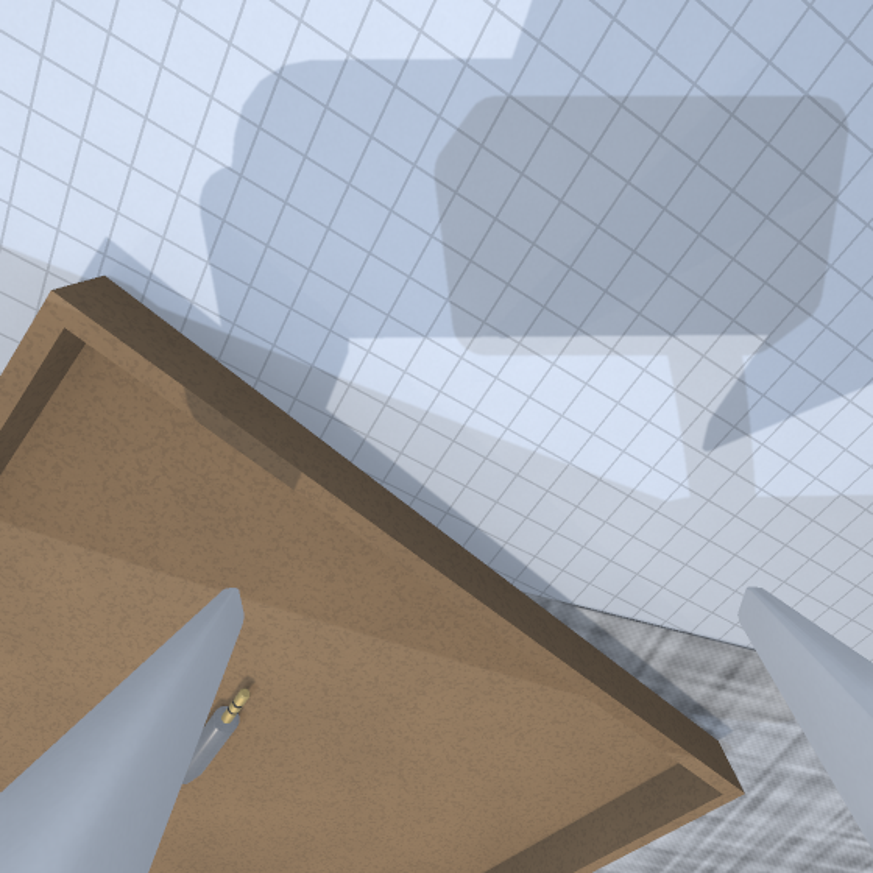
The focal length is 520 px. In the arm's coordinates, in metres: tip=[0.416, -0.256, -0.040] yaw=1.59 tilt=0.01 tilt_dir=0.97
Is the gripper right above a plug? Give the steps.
Plug: pixel (215, 735)
Going straight down, the gripper lands at: (475, 490)
Error right in the image ≈ -0.078 m
Error up in the image ≈ -0.079 m
Image right, in the arm's axes = (cos(yaw), sin(yaw)) = (cos(1.59), sin(1.59)) = (-0.019, 1.000)
Image up, in the arm's axes = (-sin(yaw), cos(yaw)) = (-1.000, -0.019)
Move = error right * image right + error up * image up = -0.078 * (-0.019, 1.000) + (-0.079) * (-1.000, -0.019) = (0.080, -0.076) m
New position = tip + move = (0.416, -0.256) + (0.080, -0.076) = (0.496, -0.332) m
Distance to move = sqrt(0.080^2 + (-0.076)^2) = 0.110 m
Lined up (within 0.02 m)? 0.110 >= 0.02, so no
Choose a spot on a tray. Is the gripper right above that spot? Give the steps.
Tray: pixel (326, 636)
Going straight down, the gripper lands at: (475, 490)
Error right in the image ≈ -0.043 m
Error up in the image ≈ -0.047 m
Image right, in the arm's axes = (cos(yaw), sin(yaw)) = (cos(1.59), sin(1.59)) = (-0.019, 1.000)
Image up, in the arm's axes = (-sin(yaw), cos(yaw)) = (-1.000, -0.019)
Move = error right * image right + error up * image up = -0.043 * (-0.019, 1.000) + (-0.047) * (-1.000, -0.019) = (0.048, -0.042) m
New position = tip + move = (0.416, -0.256) + (0.048, -0.042) = (0.464, -0.298) m
Distance to move = sqrt(0.048^2 + (-0.042)^2) = 0.064 m
Lined up (within 0.02 m)? 0.064 >= 0.02, so no
